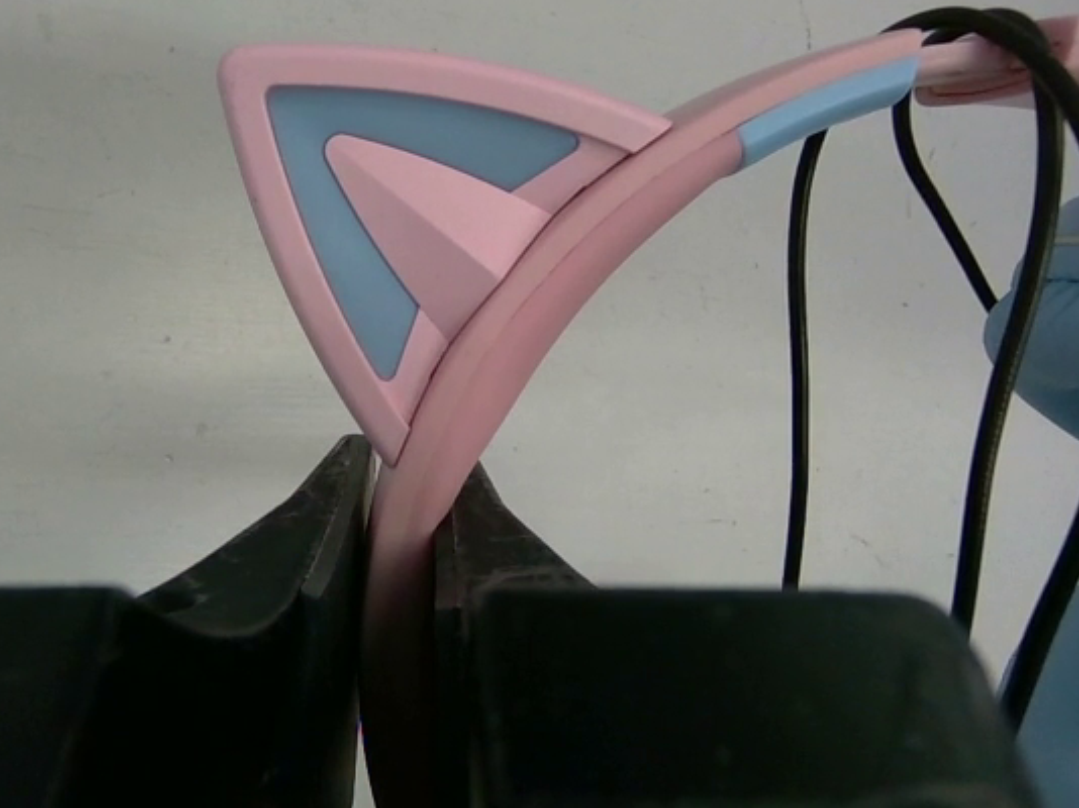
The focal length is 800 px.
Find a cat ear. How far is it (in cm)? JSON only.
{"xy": [405, 172], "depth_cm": 9.7}
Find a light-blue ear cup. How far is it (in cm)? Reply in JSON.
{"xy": [1061, 360], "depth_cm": 12.8}
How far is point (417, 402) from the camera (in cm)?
10.2
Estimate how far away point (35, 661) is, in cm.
3.3
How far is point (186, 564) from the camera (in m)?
0.371
